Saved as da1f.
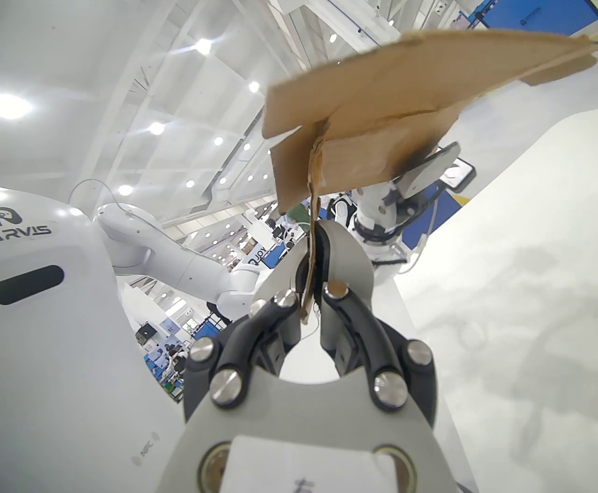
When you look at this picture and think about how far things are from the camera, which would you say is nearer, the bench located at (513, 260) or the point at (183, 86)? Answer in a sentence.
The bench located at (513, 260) is closer to the camera.

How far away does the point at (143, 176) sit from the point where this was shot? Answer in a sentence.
It's roughly 4.58 metres from the lens.

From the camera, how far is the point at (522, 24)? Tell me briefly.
About 2.57 metres from the camera.

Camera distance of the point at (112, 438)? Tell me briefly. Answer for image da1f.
About 0.22 metres.

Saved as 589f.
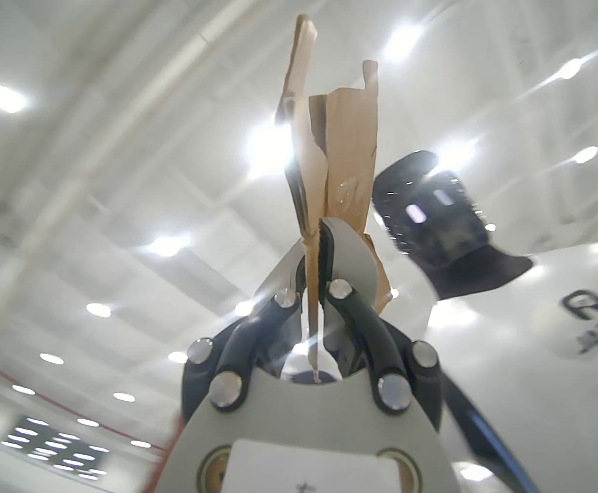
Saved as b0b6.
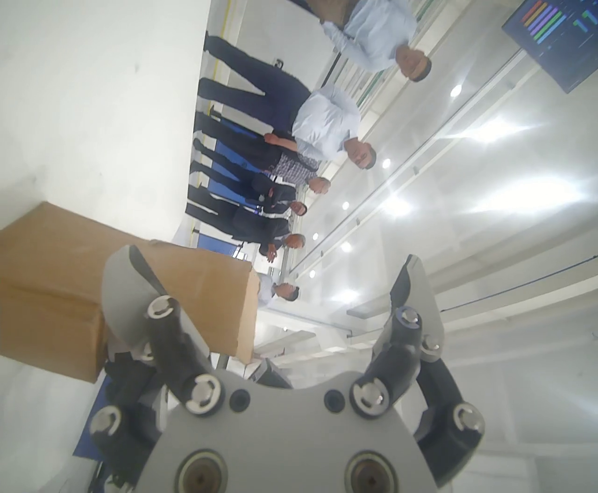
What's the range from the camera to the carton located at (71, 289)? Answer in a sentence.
The carton located at (71, 289) sits about 0.12 metres away.

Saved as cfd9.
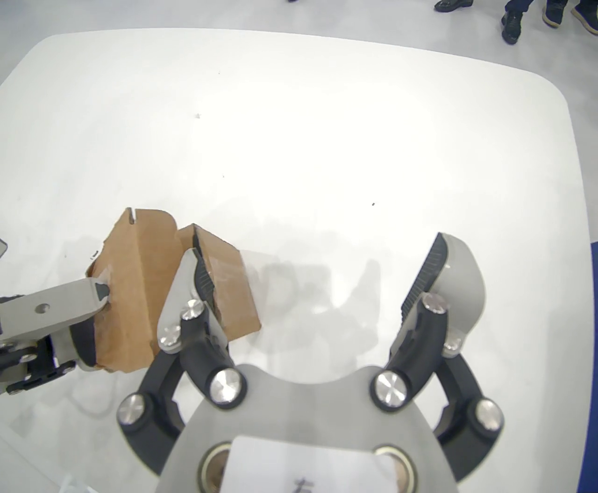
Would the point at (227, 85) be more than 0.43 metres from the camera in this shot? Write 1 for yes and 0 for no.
0

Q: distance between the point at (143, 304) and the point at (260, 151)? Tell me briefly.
~0.20 metres

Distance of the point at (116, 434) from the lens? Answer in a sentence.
The point at (116, 434) sits about 0.18 metres away.

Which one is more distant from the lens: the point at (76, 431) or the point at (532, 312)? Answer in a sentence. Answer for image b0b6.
The point at (532, 312) is deeper.

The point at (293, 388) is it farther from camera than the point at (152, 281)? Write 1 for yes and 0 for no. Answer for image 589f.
0

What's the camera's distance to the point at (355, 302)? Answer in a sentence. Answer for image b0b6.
The camera is 5.89 metres from the point at (355, 302).

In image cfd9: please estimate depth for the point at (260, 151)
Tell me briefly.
0.27 metres.

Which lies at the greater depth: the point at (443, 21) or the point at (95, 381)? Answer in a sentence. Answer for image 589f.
It's the point at (95, 381).

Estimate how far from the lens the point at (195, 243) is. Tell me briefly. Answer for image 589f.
Looks like 4.24 metres.

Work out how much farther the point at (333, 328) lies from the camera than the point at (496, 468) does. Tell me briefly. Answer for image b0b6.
About 3.03 metres further away.

